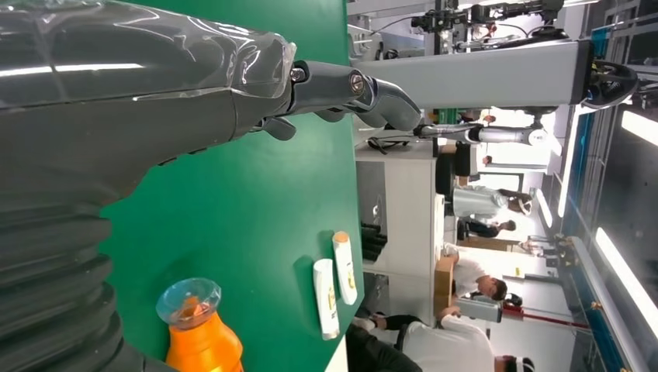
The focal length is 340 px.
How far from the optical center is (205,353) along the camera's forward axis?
13.78 inches

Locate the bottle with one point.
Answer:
(198,333)
